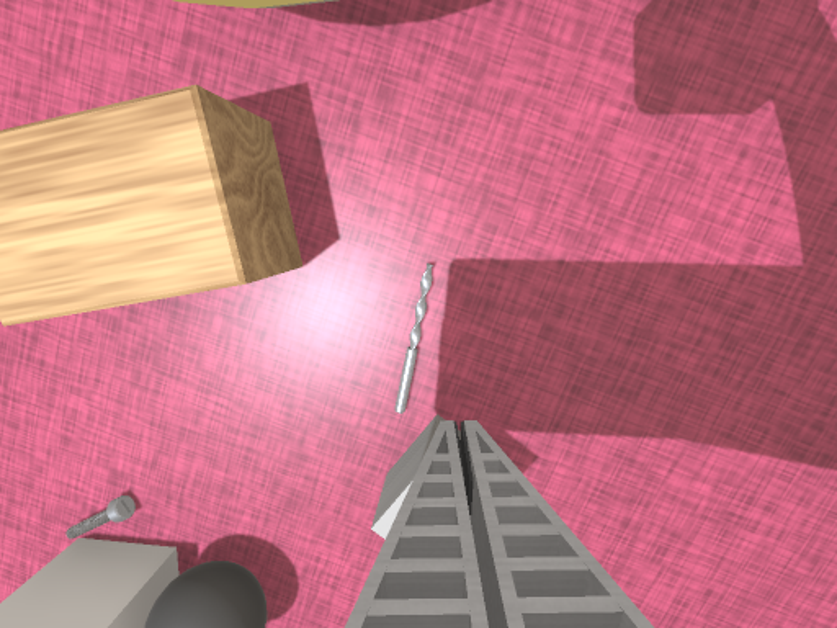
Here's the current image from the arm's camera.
Please report the up or down distance, in the wrist camera image, between the gripper's pointing line and the bolt. Answer in a sentence.
In the eye-in-hand camera, the up/down gap between the gripper's aim and the bolt is 8cm down.
Please report the up or down distance, in the wrist camera image, between the gripper's pointing line and the ball. Answer in a sentence.
In the eye-in-hand camera, the up/down gap between the gripper's aim and the ball is 9cm down.
Please report the up or down distance, in the wrist camera image, between the gripper's pointing line and the block near column 139, row 205. Answer in a sentence.
In the eye-in-hand camera, the up/down gap between the gripper's aim and the block near column 139, row 205 is 5cm up.
Please report the up or down distance, in the wrist camera image, between the gripper's pointing line and the spot at column 54, row 211. Answer in a sentence.
In the eye-in-hand camera, the up/down gap between the gripper's aim and the spot at column 54, row 211 is 5cm up.
